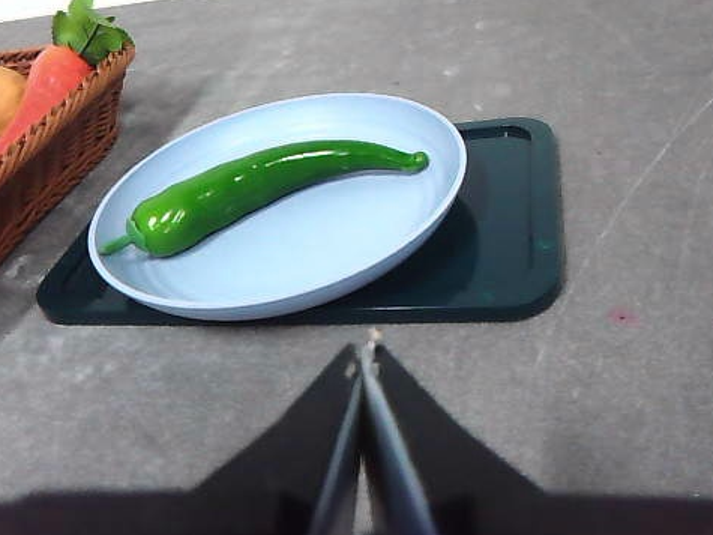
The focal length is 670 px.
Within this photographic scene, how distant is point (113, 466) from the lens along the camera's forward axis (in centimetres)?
27.0

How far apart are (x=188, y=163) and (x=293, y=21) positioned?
0.281m

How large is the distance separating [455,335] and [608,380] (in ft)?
0.205

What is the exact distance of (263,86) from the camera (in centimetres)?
52.6

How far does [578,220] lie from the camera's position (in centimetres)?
32.7

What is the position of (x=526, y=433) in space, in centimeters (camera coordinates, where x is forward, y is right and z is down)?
(24.4, 6.0, 5.9)

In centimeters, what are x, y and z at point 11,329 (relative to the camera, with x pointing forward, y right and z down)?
(35.0, -17.5, 3.1)

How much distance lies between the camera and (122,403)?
0.969ft

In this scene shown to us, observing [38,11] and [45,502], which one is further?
[38,11]

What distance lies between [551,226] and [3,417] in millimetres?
260

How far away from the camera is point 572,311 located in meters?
0.283

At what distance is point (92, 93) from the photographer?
42.3cm

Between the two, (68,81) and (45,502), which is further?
(68,81)

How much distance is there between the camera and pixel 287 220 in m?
0.365

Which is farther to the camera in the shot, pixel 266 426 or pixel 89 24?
pixel 89 24

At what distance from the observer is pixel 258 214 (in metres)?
0.374

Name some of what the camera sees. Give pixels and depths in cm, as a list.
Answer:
- dark tray (509, 248): 31.6 cm
- blue plate (382, 233): 33.7 cm
- pepper (255, 188): 36.4 cm
